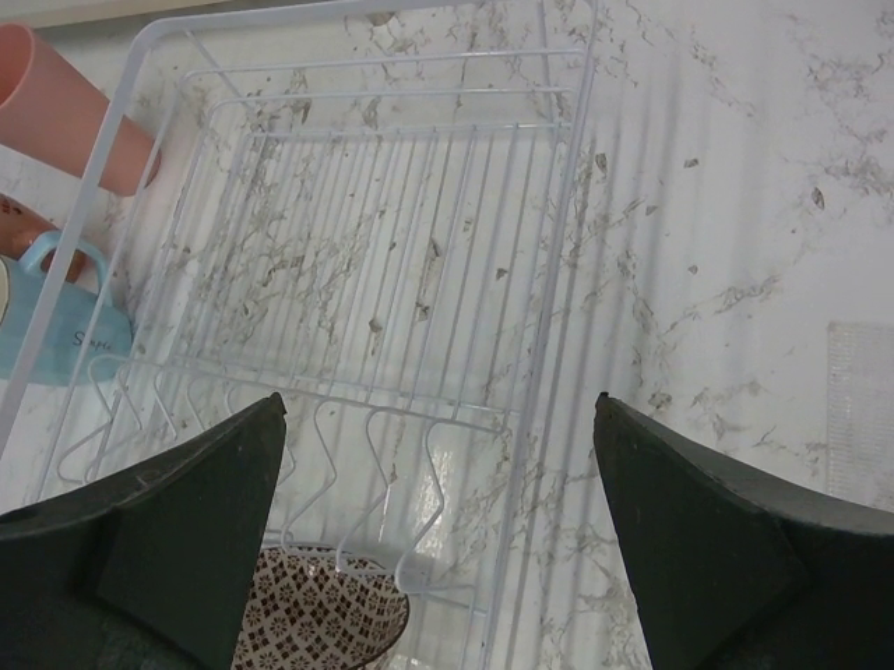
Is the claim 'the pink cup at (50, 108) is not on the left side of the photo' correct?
No
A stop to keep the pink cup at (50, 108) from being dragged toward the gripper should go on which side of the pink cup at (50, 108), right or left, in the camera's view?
Right
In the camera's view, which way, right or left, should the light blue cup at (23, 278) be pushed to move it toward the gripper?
Right
